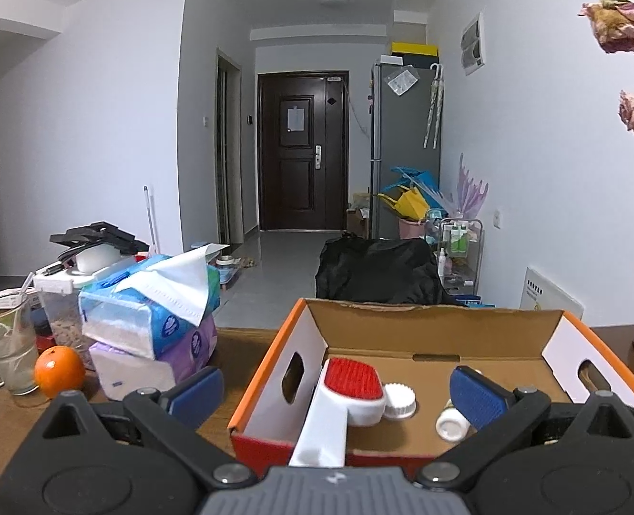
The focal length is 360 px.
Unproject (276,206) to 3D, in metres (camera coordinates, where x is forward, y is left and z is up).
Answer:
(4.694, 0.536, 0.678)

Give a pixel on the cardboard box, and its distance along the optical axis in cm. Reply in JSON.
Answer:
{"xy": [263, 369], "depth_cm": 26.4}

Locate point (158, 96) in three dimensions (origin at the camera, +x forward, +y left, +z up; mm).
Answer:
(2283, 1187, 1207)

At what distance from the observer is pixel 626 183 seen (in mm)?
675

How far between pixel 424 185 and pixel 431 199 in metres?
0.110

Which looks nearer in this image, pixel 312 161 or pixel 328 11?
pixel 328 11

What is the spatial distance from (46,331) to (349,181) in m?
4.395

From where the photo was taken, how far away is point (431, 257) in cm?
141.8

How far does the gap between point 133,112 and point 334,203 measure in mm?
2872

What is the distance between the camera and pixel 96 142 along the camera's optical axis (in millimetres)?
2369

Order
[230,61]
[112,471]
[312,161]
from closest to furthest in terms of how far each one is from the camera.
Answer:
[112,471], [230,61], [312,161]

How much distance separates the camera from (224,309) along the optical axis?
2340 millimetres

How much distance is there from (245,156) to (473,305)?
3.351m

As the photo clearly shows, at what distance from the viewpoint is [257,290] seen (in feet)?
8.740

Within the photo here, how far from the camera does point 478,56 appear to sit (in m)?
1.673

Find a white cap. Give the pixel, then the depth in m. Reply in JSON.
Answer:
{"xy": [400, 400], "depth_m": 0.305}

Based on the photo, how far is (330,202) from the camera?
4.639m

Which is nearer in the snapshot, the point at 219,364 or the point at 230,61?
the point at 219,364

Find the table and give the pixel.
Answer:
[1, 436]

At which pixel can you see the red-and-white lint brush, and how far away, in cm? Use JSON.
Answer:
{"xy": [354, 386], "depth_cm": 26.1}

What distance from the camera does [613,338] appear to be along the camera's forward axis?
1.330 ft
